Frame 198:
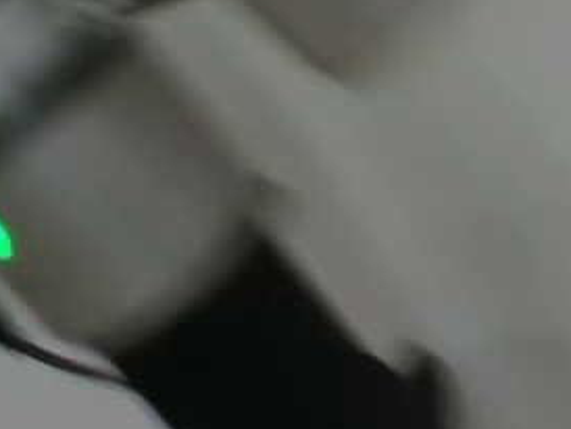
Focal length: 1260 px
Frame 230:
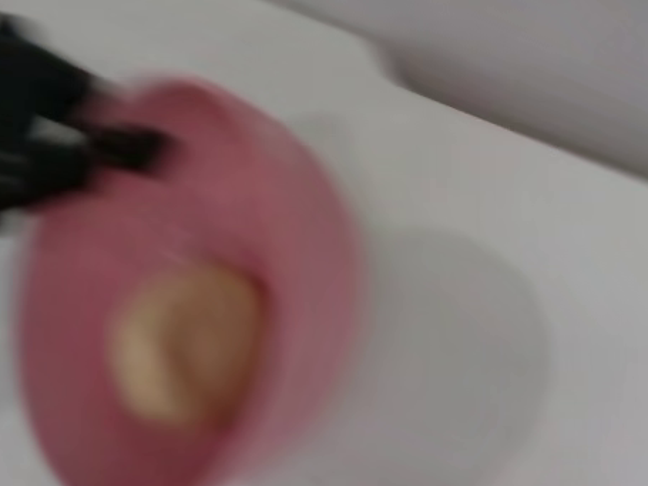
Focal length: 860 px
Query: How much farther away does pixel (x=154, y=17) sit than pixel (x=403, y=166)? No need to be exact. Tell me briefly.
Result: Looks like 124 millimetres.
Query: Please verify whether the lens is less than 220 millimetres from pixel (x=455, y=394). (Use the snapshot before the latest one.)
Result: No
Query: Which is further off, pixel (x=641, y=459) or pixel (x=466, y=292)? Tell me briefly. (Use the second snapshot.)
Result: That would be pixel (x=466, y=292).
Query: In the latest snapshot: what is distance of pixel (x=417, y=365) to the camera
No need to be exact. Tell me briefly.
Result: I'd estimate 398 millimetres.
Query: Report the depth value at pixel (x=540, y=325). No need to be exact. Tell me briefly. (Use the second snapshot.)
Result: Around 396 millimetres.
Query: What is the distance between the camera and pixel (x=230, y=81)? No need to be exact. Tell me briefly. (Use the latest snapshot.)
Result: Its depth is about 534 millimetres.
